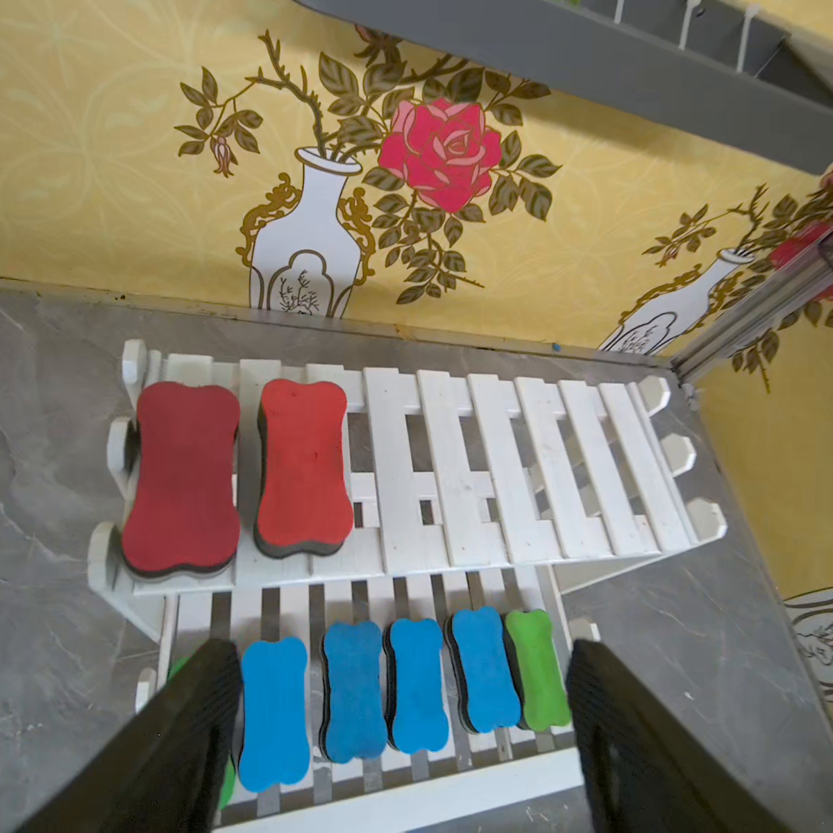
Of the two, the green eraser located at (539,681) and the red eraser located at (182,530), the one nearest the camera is the red eraser.
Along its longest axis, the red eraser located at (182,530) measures 7 cm.
